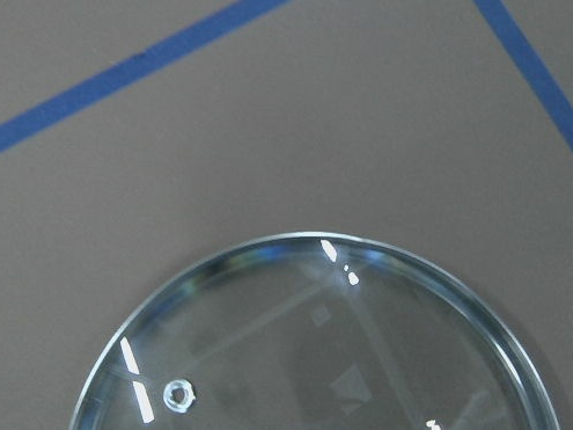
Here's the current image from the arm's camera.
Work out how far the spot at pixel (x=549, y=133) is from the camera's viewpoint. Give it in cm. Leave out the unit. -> 22.3
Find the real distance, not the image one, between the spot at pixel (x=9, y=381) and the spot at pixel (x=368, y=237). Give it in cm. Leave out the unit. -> 14.8
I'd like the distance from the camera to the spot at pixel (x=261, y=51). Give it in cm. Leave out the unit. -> 22.1
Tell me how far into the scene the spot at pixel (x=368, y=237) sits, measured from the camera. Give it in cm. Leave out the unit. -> 21.3
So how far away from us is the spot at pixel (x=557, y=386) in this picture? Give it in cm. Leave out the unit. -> 21.0
